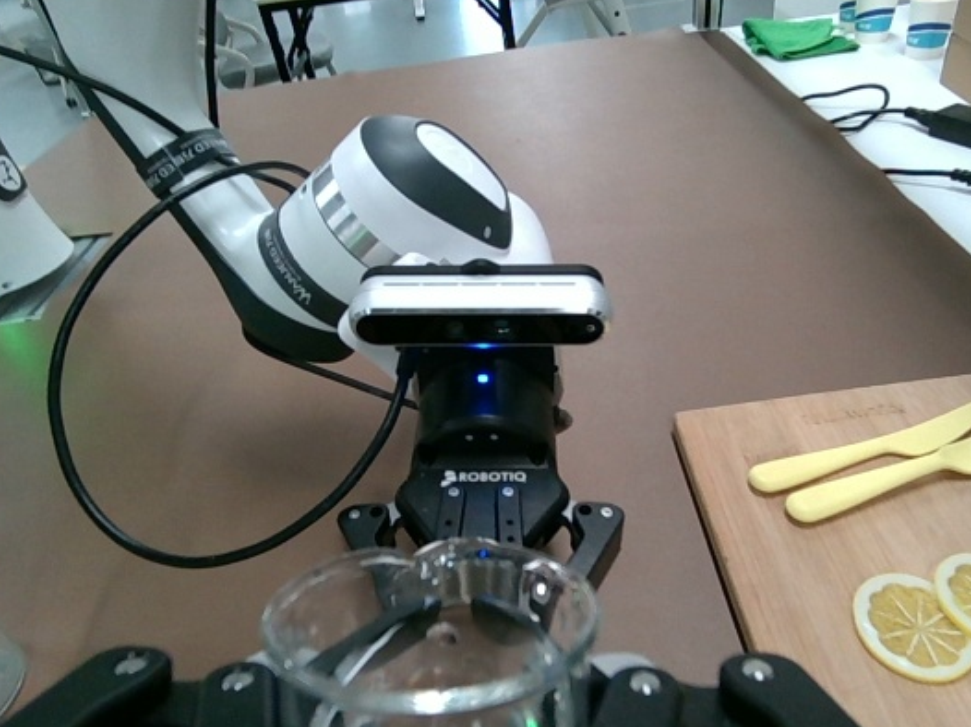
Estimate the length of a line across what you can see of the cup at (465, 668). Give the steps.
True span: about 5.0 cm
Edge pixels: (277, 668), (586, 668)
Span in pixels = 586 - 277 = 309 px
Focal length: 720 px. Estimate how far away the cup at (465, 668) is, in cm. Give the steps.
Depth = focal length * true span / span in pixels = 720 * 5.0 / 309 = 11.7 cm
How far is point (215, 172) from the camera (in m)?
0.370
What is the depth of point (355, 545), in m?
0.258
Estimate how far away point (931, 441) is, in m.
0.449
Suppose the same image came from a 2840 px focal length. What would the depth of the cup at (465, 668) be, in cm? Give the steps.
Depth = focal length * true span / span in pixels = 2840 * 5.0 / 309 = 46.0 cm
